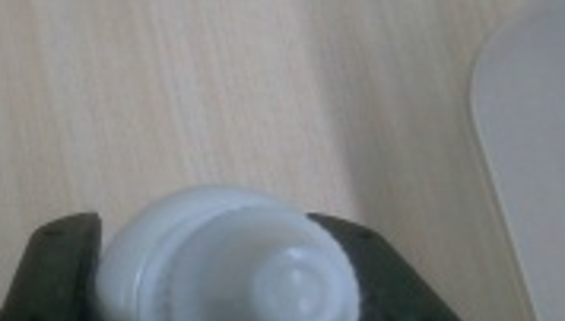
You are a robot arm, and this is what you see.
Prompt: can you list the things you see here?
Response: a pale bottle-like object with a round top, two dark gripper fingers, a light wood-grain surface, and part of a flat whitish thing with a rounded corner on the right.

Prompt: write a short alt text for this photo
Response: a pale, rounded bottle-like object with a cap between two dark gripper fingers over a light wood-grain surface.

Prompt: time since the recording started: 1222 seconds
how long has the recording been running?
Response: it's been running for 1222 seconds.

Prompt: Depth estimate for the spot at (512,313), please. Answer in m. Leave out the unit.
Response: 0.178

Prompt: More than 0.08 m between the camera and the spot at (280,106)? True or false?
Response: true

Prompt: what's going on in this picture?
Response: a blurry close-up looks down on a whitish plastic object, probably a capped bottle, sitting between dark gripper fingers above a pale wood-look surface.

